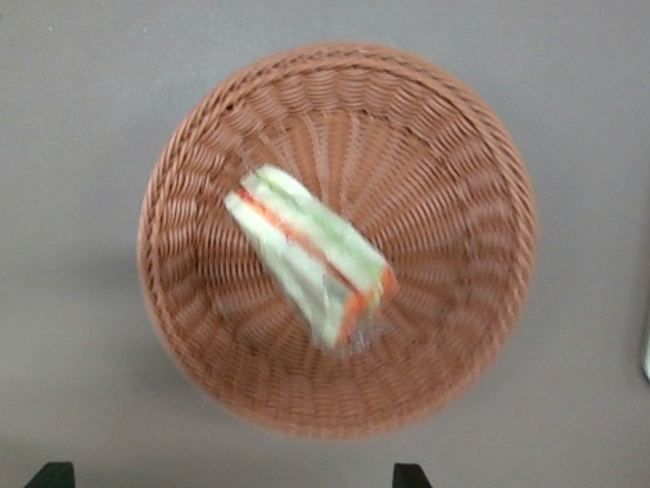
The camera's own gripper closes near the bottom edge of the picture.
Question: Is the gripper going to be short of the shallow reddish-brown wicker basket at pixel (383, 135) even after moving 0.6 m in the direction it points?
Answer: nope

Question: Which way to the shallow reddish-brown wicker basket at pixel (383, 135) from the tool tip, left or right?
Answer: right

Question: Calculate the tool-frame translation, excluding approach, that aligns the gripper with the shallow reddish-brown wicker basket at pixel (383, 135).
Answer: right: 0.095 m, up: 0.135 m

